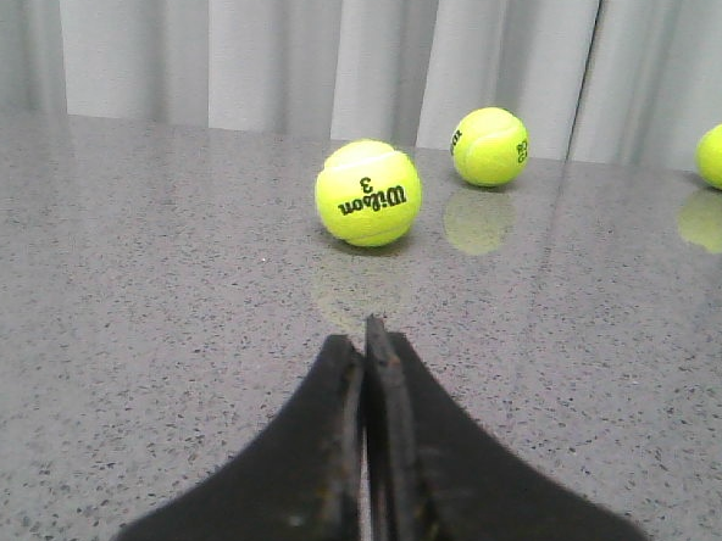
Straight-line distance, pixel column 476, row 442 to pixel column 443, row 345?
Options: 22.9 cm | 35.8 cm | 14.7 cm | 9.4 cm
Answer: 22.9 cm
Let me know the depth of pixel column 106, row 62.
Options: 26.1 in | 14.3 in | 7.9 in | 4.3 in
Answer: 26.1 in
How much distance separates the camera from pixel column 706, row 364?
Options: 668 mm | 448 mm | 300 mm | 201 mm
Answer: 300 mm
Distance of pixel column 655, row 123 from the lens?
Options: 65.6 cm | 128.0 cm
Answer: 65.6 cm
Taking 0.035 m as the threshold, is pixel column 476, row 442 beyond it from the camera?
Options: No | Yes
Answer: Yes
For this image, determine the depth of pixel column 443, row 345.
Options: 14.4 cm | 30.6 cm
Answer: 30.6 cm
